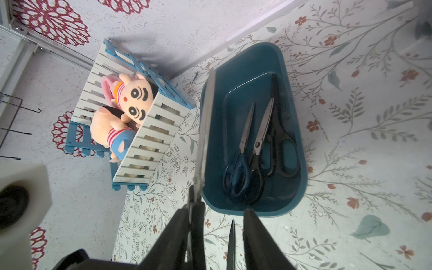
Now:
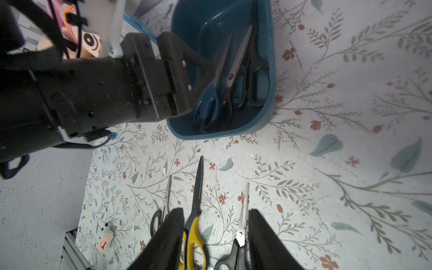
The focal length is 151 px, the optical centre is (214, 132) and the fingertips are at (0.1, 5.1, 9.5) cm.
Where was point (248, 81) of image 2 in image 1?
[275, 150]
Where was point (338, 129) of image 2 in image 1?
[380, 211]
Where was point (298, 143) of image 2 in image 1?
[337, 220]
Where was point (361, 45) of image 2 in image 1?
[387, 124]
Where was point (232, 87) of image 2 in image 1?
[259, 154]
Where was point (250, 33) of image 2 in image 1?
[272, 105]
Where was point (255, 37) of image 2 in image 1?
[278, 108]
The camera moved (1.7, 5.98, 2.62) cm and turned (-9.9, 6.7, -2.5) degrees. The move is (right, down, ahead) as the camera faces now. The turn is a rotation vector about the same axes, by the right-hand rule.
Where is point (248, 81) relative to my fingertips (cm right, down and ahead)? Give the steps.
Match in image 1: (275, 150)
Lens distortion: small, but non-square pixels can throw off triangulation
Estimated depth ≈ 23.4 cm
Right of the camera ≈ 5.4 cm
Down from the camera ≈ -7.4 cm
Offset = (right, down, depth) − fingertips = (5.4, -7.4, 23.4) − (0.1, 5.1, 9.5) = (5.3, -12.5, 13.9) cm
Between the fingers? no
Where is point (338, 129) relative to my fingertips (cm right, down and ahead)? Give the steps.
Match in image 1: (380, 211)
Lens distortion: small, but non-square pixels can throw off triangulation
Estimated depth ≈ 17.0 cm
Right of the camera = (x − centre x) × depth ÷ focal length = (338 − 214) × 17.0 ÷ 151 = 14.0 cm
Down from the camera = (y − centre y) × depth ÷ focal length = (129 − 132) × 17.0 ÷ 151 = -0.3 cm
Offset = (right, down, depth) − fingertips = (14.0, -0.3, 17.0) − (0.1, 5.1, 9.5) = (13.9, -5.4, 7.5) cm
Between the fingers? no
